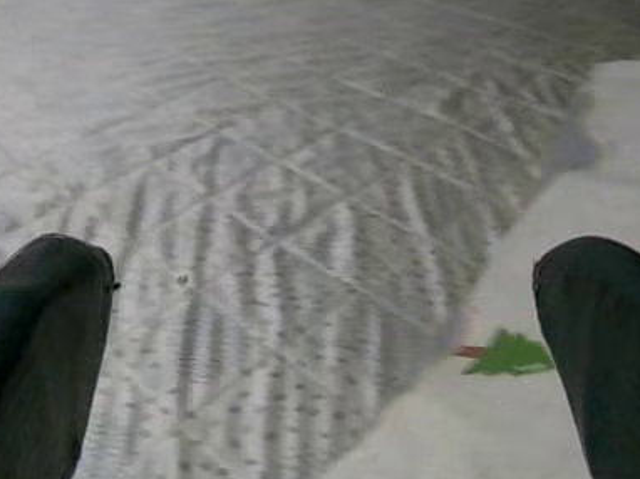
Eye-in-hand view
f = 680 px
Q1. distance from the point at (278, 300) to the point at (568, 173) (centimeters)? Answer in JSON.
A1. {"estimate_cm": 25.2}

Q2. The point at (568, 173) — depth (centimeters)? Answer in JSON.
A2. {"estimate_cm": 51.5}

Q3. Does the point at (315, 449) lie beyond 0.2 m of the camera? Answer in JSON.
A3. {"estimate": true}

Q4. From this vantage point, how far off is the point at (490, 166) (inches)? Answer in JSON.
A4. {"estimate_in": 29.0}

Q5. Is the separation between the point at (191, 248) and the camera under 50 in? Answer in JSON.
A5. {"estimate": true}

